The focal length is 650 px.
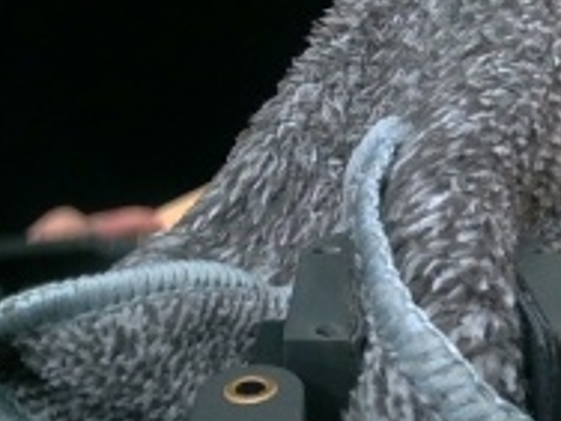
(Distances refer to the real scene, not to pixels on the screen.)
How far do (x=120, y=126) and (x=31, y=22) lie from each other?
164mm

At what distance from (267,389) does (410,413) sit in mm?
16

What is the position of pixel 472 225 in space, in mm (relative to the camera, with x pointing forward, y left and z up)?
(82, -25, -2)

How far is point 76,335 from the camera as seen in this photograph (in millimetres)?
102

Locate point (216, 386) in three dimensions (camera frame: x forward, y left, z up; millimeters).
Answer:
(72, 7, -19)

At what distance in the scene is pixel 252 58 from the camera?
40.89 inches

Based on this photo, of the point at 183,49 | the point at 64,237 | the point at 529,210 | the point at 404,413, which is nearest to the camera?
the point at 404,413

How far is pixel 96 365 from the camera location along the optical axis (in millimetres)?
101

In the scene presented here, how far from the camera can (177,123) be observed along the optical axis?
967 millimetres

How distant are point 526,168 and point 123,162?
2.838 feet

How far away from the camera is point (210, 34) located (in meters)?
0.981

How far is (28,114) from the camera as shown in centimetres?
83.1

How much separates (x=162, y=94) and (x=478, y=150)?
890 mm

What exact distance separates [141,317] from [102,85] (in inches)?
32.66

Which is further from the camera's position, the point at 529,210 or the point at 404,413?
the point at 529,210

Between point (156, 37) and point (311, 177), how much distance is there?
2.793 ft

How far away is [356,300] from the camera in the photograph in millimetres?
82

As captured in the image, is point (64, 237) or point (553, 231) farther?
point (64, 237)

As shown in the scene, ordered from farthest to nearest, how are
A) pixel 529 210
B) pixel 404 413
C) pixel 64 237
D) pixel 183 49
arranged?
pixel 183 49 → pixel 64 237 → pixel 529 210 → pixel 404 413

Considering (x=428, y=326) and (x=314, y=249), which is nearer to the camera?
(x=428, y=326)

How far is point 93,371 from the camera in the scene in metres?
0.101

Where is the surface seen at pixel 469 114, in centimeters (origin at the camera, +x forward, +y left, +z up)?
(9.5, -2.8, 1.4)

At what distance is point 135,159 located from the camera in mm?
932
